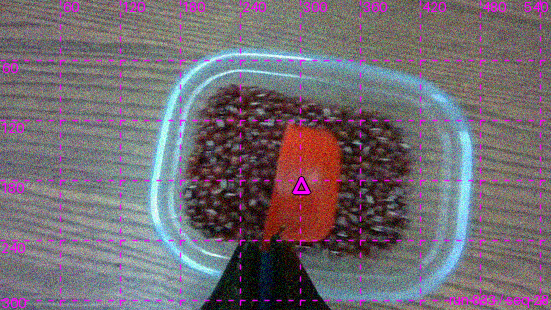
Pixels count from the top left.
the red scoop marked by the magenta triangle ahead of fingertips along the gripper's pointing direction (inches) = 1.6
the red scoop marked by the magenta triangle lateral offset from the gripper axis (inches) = 0.5 to the right
